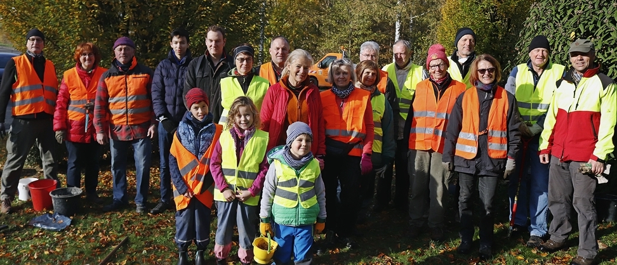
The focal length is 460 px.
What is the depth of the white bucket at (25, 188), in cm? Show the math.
Endpoints: (30, 177), (20, 200)
Physical span ≈ 34.4 cm
Span in pixels = √((30 - 20)² + (200 - 177)²) = 25 px
Distance = focal length × physical span / span in pixels = 460 × 34.4 / 25 = 633.0 cm
